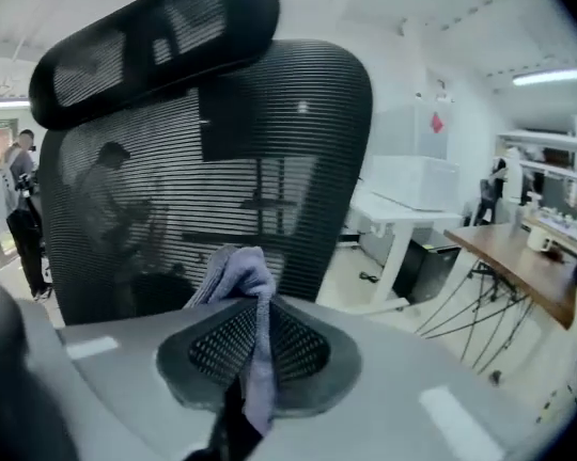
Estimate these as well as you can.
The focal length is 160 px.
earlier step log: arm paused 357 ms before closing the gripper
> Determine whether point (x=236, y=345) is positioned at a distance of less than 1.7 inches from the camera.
no
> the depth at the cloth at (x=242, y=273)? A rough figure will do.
about 4 inches
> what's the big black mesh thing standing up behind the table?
an office chair back
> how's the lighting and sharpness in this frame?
bright, a bit soft/blurry
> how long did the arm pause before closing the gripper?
357 ms
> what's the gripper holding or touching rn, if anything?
a greyish-purple cloth
